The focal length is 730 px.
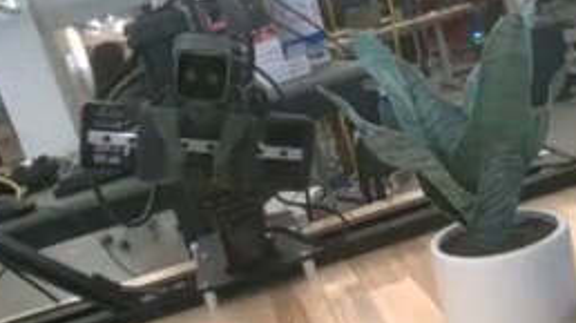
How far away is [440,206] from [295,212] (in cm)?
35.9

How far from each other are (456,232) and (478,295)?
0.225 feet

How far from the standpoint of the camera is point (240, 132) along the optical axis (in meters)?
0.582

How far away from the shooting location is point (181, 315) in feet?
2.436

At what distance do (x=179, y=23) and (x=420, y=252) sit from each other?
320 millimetres

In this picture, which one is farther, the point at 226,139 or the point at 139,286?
the point at 139,286

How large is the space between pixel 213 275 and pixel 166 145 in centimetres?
23.4

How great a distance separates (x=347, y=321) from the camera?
612 mm

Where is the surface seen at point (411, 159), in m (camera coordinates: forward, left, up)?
(0.479, -0.082, 0.001)

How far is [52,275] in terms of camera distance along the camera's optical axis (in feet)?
2.482

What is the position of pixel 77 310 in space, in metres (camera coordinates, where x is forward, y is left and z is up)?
(0.789, 0.231, -0.165)

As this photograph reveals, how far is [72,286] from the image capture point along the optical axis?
76.2cm

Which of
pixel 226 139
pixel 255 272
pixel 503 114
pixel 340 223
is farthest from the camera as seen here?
pixel 340 223

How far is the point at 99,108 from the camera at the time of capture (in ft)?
1.897

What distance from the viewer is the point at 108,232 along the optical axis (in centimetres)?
127.9

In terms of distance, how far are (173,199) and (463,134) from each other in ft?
1.273

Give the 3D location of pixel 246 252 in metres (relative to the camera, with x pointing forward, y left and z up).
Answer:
(0.756, 0.043, -0.097)

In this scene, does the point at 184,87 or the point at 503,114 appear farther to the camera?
the point at 184,87

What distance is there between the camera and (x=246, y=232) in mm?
753

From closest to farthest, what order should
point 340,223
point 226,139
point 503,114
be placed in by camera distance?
point 503,114 → point 226,139 → point 340,223

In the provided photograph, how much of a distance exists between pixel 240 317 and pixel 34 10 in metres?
3.959

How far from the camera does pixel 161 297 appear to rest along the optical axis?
754mm

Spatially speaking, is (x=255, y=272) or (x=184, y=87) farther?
(x=255, y=272)
